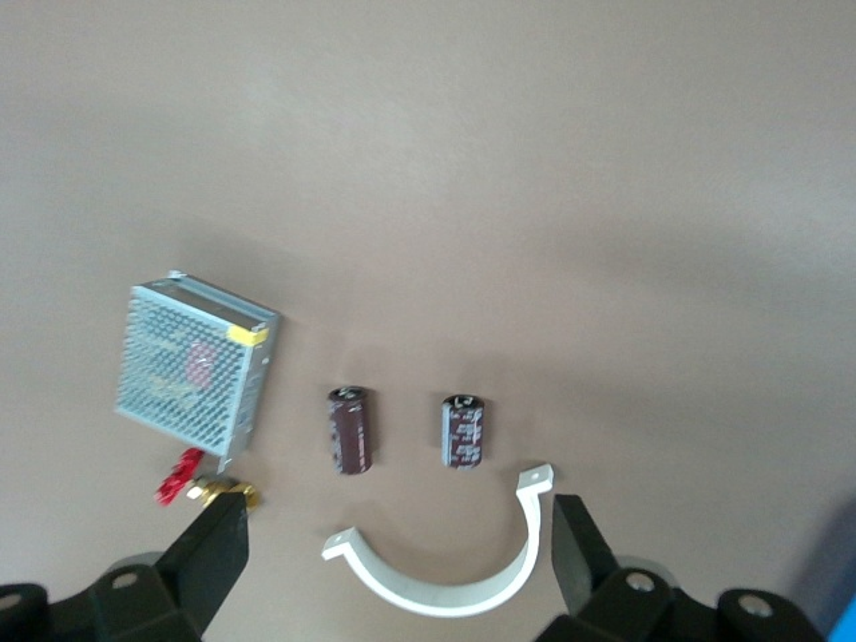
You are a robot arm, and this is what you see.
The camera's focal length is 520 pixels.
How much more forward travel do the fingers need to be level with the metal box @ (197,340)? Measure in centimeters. 21.9cm.
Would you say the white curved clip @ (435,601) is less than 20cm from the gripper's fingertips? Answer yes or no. No.
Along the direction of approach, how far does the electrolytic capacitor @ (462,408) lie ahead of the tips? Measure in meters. 0.200m.
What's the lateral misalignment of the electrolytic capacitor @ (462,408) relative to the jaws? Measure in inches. Right: 1.2in.
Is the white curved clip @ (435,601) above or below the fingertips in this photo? Below.
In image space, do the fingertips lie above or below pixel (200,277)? Below.
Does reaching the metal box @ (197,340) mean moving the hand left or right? Left.
